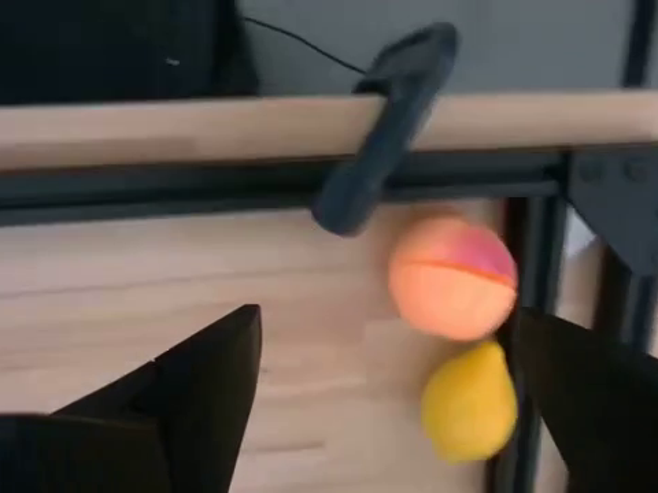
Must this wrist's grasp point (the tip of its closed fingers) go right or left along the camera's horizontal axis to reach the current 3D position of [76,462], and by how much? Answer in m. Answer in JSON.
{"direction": "left", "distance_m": 0.037}

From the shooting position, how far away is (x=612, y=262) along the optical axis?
0.709 ft

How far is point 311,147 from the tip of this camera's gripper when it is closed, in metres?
0.11

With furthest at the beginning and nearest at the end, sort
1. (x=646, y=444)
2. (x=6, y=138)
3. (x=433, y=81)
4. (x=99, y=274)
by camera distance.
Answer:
(x=99, y=274)
(x=6, y=138)
(x=433, y=81)
(x=646, y=444)

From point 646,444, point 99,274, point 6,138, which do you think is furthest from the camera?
point 99,274

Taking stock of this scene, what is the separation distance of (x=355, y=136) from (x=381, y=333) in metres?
0.10

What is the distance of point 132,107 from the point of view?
0.18m

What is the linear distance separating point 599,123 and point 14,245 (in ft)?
0.88

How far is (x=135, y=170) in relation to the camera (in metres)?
0.17

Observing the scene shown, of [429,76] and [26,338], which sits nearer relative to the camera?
[429,76]

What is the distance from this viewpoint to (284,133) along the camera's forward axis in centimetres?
18.9

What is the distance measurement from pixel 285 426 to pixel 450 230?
0.448 ft

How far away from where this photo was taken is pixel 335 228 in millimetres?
176

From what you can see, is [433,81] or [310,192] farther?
[310,192]

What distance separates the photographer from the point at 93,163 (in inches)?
7.18

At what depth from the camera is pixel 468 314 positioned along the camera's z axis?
17.6 cm

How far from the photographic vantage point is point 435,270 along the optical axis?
17.0cm

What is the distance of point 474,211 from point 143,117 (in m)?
0.15

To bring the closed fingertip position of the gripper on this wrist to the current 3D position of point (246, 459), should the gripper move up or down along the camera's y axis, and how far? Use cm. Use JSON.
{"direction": "down", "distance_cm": 9.5}

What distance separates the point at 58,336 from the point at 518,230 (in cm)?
21.8

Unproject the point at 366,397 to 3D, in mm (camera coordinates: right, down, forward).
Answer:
(20, 80, 236)

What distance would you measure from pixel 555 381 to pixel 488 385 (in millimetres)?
119

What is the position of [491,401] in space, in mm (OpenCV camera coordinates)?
(74, 71, 199)

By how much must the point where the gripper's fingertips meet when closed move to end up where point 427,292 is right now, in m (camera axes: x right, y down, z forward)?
(0.025, -0.001, 0.066)

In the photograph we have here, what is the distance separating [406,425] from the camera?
0.800 feet

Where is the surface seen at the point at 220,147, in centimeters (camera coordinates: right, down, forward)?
(-4.5, -4.1, 18.7)

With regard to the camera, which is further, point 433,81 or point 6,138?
point 6,138
